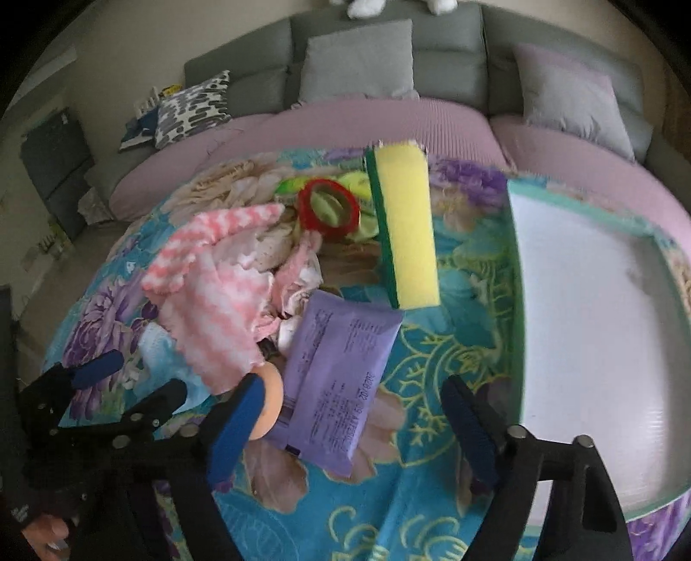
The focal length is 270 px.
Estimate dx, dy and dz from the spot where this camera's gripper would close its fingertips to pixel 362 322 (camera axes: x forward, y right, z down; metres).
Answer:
(0.030, 0.006, -0.026)

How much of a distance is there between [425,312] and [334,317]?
65 millimetres

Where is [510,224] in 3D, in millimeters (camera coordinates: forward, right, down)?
(201, 144, -73)

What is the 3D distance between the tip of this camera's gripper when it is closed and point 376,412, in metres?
0.037

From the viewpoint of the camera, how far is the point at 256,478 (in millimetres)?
129

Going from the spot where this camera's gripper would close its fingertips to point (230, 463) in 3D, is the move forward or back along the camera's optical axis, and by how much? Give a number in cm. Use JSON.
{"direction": "back", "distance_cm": 5.3}

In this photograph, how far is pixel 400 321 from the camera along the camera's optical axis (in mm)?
156

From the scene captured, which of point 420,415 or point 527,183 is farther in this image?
point 527,183

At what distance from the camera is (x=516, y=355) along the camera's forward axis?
140 mm

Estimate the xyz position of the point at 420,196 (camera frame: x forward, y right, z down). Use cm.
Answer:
(12.4, 3.6, -5.5)

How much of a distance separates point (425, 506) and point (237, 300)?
6.63 inches

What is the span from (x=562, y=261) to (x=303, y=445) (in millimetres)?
259

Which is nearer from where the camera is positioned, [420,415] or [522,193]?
[420,415]

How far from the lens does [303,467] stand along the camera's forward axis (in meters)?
0.134

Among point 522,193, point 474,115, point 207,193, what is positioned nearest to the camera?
point 522,193

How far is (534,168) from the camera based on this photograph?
35.1 cm

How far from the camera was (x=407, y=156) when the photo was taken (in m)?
0.115

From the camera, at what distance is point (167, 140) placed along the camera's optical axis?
31.69 inches

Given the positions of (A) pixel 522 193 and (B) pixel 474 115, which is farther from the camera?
(B) pixel 474 115

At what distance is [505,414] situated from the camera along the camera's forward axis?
0.133 meters

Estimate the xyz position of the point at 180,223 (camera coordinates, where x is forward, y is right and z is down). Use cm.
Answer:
(30.4, -23.7, -11.3)

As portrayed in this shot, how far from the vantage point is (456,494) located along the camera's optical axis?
0.112 meters

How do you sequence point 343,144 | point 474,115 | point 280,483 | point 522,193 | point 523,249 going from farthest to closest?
point 474,115 → point 343,144 → point 522,193 → point 523,249 → point 280,483

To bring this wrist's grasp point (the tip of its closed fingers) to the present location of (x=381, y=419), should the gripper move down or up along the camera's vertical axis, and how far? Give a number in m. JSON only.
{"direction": "down", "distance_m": 0.031}

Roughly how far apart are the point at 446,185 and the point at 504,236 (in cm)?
10.7

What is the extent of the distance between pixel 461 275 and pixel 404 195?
10.0 centimetres

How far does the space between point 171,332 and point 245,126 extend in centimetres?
96.1
